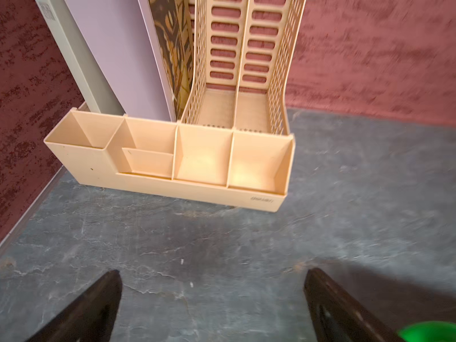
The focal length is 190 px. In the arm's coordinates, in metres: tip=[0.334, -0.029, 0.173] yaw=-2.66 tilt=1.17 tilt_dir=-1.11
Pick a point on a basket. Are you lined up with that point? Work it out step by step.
Basket: at (218, 157)
Where the gripper would land if it went straight down: (207, 314)
Gap right in the picture ≈ 0.013 m
Gap up in the picture ≈ 0.189 m
Picture right, in the arm's axes = (cos(yaw), sin(yaw)) = (cos(-2.66), sin(-2.66)) = (-0.886, -0.463)
Picture up, in the arm's axes = (-sin(yaw), cos(yaw)) = (0.463, -0.886)
Move = gap right · picture right + gap up · picture up = 0.013 · (-0.886, -0.463) + 0.189 · (0.463, -0.886) = (0.076, -0.173) m
Target = tip + move = (0.334, -0.029) + (0.076, -0.173) = (0.410, -0.202) m
Distance to move = √(0.076² + (-0.173)²) = 0.189 m
Lined up (within 0.02 m)? 0.189 ≥ 0.02, so no
